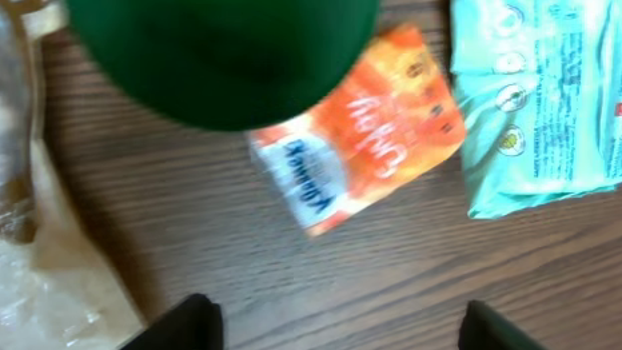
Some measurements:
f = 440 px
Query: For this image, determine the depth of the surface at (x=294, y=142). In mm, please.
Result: ~157mm
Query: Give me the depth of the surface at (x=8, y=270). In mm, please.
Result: ~148mm
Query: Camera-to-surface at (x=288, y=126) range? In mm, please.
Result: ~155mm
